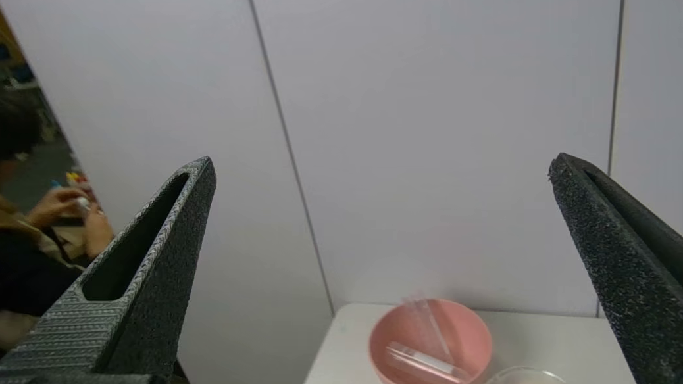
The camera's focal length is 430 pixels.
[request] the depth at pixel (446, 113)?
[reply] 51.0 cm
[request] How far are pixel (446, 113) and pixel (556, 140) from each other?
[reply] 13.2 cm
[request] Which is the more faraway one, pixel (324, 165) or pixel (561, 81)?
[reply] pixel (324, 165)
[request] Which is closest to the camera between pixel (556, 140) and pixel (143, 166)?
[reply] pixel (556, 140)
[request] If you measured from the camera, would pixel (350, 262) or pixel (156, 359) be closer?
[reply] pixel (156, 359)
